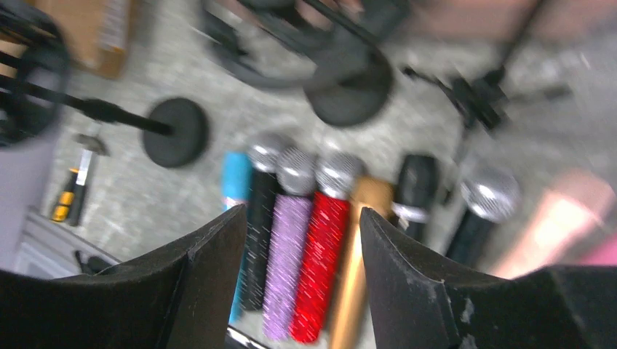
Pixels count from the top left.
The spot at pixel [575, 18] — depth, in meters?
0.300
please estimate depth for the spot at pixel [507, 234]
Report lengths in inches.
13.4
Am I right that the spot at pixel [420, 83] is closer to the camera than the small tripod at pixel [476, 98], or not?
No.
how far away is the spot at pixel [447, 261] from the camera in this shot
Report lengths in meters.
0.083
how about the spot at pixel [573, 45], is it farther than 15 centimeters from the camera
Yes.
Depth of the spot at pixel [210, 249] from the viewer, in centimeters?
10.0
